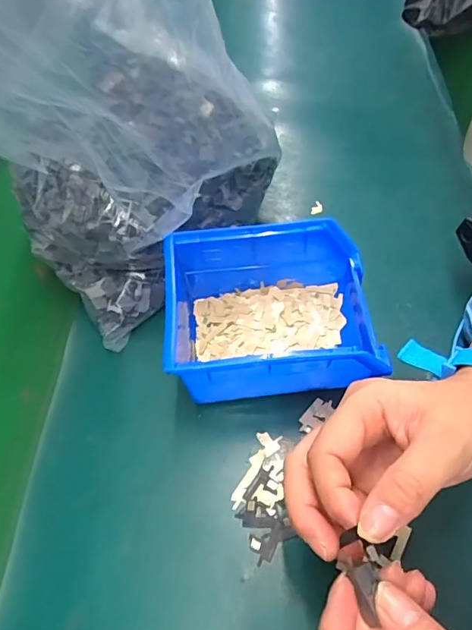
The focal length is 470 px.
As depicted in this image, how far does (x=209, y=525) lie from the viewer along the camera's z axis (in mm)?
289

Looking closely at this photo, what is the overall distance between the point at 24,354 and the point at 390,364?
0.270 metres

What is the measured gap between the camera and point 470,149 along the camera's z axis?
1.545 metres

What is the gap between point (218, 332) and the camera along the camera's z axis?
354mm

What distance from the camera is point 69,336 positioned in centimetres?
37.4

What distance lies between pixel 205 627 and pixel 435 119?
51.8 cm

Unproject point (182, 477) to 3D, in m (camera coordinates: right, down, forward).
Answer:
(-0.034, 0.104, 0.306)

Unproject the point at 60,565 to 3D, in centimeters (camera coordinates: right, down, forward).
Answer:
(-10.1, 14.5, 28.3)

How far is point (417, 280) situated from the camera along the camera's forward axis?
38.0 centimetres

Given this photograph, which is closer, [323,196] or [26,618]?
[26,618]

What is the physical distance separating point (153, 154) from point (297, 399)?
0.657ft

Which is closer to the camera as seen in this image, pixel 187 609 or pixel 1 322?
pixel 187 609

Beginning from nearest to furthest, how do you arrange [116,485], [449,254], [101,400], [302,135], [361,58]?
[116,485] → [101,400] → [449,254] → [302,135] → [361,58]

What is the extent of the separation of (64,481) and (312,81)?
49.5 centimetres

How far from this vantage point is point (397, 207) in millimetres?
432

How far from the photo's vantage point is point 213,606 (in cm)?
26.4

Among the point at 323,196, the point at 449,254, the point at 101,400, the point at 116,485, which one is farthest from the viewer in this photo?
the point at 323,196

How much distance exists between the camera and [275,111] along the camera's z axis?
0.518 meters

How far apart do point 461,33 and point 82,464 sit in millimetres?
1199

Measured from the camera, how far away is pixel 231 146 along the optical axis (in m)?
0.346

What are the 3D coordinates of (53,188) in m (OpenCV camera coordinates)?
(-0.125, -0.087, 0.335)

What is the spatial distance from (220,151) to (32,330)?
7.94 inches

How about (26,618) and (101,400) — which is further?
(101,400)
